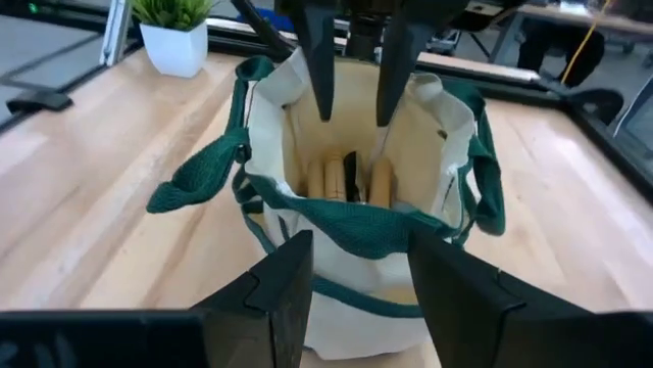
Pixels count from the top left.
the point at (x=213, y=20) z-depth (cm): 62.2
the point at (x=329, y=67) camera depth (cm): 17.8
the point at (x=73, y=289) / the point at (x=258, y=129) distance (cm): 18.3
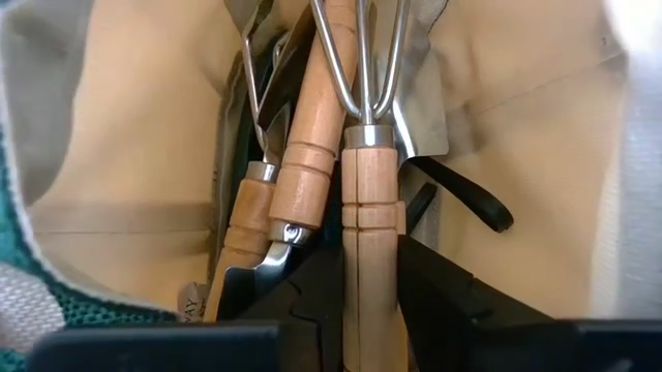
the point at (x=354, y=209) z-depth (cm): 9.7
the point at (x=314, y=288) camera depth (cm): 7.0
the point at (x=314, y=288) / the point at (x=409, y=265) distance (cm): 2.9
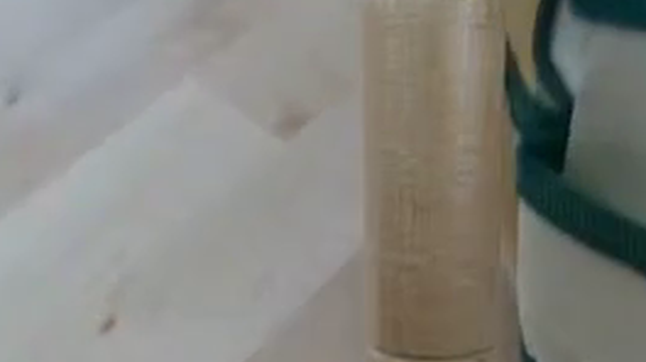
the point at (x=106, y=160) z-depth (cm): 26.6
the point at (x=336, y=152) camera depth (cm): 26.5
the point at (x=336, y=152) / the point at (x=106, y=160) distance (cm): 7.6
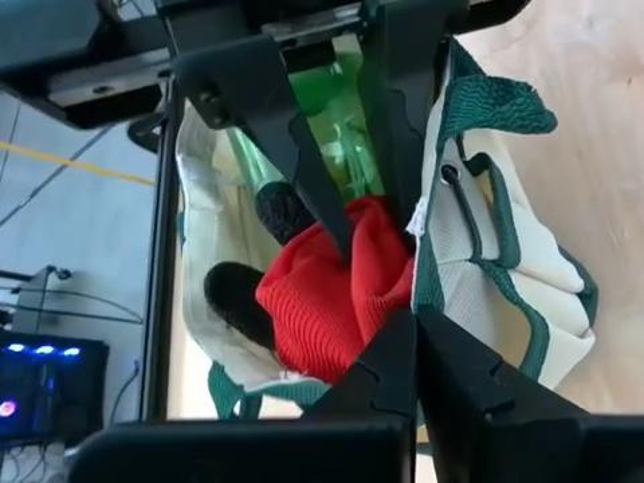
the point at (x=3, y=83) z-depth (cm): 13.3
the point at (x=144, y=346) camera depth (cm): 44.7
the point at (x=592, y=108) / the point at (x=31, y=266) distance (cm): 404.2
